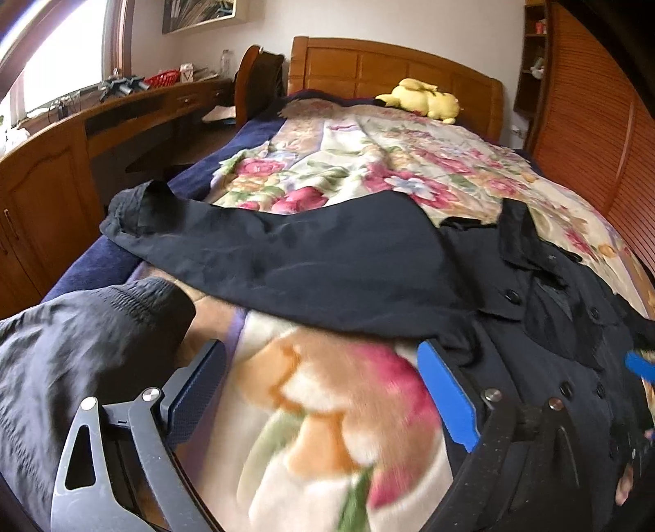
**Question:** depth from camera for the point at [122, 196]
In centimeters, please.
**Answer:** 25.4

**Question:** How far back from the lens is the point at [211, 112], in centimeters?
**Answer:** 102.1

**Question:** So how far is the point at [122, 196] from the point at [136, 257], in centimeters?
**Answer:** 9.8

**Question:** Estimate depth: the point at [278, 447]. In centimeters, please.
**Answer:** 13.4

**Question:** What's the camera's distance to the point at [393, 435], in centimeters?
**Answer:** 14.1

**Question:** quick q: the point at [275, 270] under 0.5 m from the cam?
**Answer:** yes

